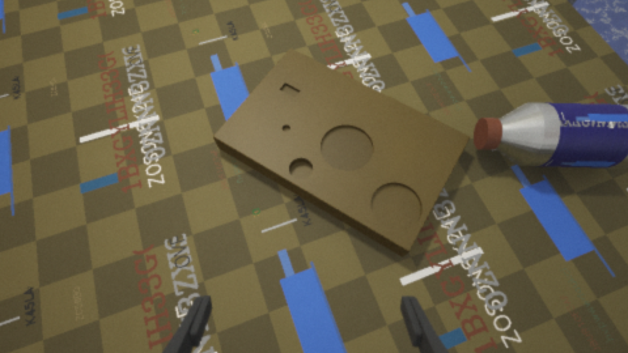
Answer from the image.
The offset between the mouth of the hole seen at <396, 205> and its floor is 4 mm.
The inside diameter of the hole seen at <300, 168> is 23 mm.
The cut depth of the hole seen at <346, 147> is 4 mm.
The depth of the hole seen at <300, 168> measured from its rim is 9 mm.
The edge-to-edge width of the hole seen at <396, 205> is 46 mm.
